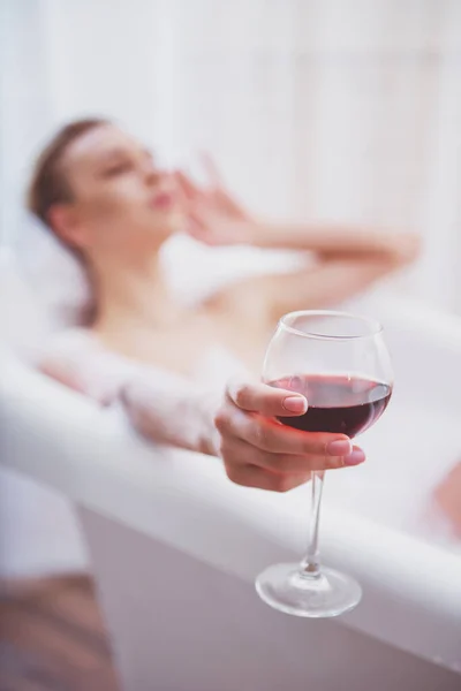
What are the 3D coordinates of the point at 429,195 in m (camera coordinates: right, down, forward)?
(0.35, -0.26, 1.48)

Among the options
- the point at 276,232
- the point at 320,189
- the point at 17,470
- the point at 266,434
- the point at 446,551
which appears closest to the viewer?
the point at 266,434

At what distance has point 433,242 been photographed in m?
1.47

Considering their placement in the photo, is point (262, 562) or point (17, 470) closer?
point (262, 562)

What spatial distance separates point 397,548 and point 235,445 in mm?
187

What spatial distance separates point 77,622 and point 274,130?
1.03 metres

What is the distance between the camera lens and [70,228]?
1.26 m

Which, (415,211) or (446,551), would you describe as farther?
(415,211)

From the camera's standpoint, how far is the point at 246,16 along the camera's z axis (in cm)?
159

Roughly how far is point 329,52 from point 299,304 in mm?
497

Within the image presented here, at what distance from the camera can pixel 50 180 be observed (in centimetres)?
125

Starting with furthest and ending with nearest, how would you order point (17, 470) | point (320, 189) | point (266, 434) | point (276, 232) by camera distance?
point (320, 189) → point (276, 232) → point (17, 470) → point (266, 434)

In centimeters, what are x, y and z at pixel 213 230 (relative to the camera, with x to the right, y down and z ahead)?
(-3, -19, 137)

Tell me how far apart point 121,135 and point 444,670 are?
844 mm

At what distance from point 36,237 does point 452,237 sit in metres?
0.70

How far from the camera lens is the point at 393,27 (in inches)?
55.9

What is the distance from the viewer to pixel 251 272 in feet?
4.75

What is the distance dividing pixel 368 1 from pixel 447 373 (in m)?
0.66

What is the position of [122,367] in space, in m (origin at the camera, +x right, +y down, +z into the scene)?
(-0.14, 0.03, 1.13)

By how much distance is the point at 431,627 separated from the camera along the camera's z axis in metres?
0.72

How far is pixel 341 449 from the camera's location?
62 cm

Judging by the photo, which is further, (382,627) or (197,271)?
(197,271)

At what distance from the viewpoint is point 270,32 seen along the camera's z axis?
5.17 feet
